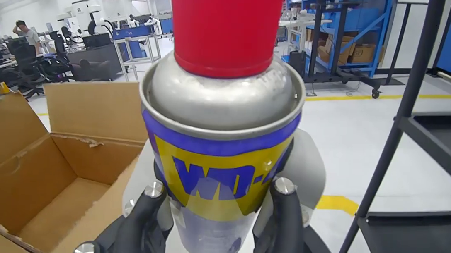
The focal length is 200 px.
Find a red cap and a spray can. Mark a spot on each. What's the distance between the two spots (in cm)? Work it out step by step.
Red cap: at (225, 13), depth ~ 5.1 cm
Spray can: at (218, 129), depth ~ 6.3 cm
Offset in the image plane ~ 3.0 cm
Depth offset = 6.3 - 5.1 = 1.2 cm
Total distance = sqrt(offset in the image plane**2 + depth offset**2) = sqrt(3.0**2 + 1.2**2) = 3.2 cm
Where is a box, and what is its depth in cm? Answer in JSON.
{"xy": [34, 185], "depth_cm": 47.4}
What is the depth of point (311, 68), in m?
2.298
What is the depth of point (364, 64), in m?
2.398
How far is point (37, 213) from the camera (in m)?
0.482
